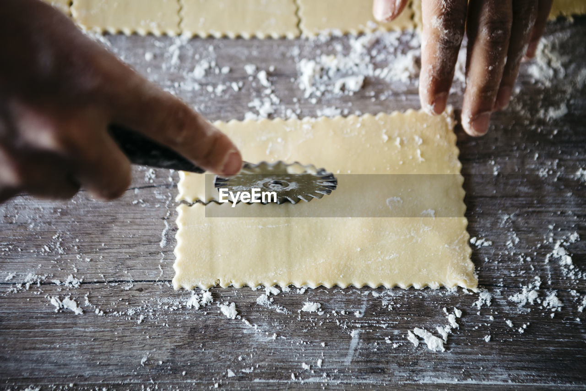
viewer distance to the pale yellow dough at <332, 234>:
20.7 centimetres
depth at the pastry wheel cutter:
19.0 centimetres
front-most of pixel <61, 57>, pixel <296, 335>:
pixel <61, 57>
